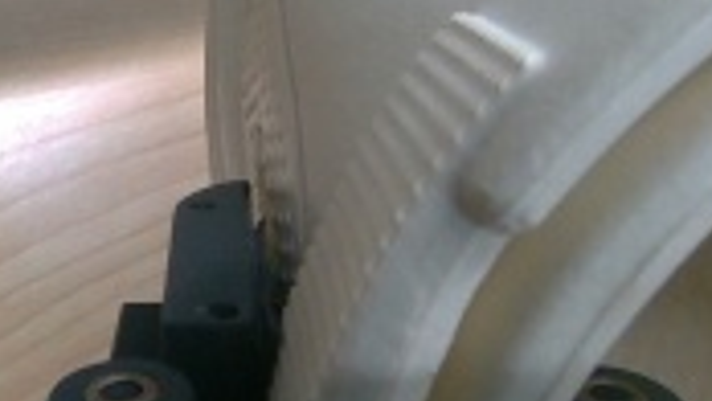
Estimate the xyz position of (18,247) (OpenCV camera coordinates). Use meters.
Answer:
(-0.083, 0.011, 0.209)

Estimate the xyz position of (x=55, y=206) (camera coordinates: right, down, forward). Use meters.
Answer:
(-0.077, 0.001, 0.220)

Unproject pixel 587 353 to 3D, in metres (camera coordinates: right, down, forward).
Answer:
(0.018, 0.012, 0.070)

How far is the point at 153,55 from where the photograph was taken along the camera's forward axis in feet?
0.854

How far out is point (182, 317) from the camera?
0.083m

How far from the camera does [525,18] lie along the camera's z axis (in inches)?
2.71

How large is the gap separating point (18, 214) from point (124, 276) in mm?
32

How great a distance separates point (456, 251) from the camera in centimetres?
6.7

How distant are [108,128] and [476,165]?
192 millimetres

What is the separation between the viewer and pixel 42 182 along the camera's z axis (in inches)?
8.65

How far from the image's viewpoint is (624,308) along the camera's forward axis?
69 mm

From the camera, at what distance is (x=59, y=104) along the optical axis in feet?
0.758

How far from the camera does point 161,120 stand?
0.836 ft

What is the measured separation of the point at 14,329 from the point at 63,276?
2.0 centimetres

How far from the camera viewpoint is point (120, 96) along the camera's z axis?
247mm

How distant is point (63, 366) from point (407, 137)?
16.2cm
